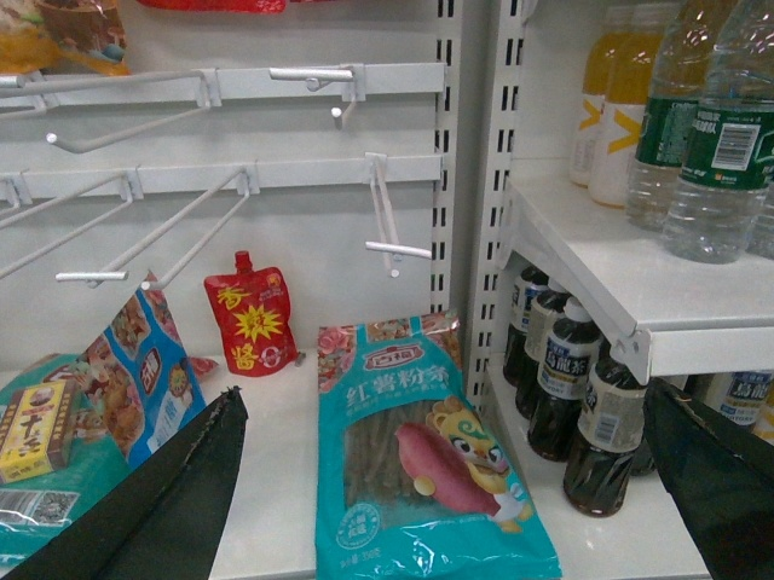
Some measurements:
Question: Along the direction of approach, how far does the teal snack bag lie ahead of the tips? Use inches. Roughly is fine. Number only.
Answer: 10

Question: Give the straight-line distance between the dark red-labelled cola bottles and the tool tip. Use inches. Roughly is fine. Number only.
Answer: 17

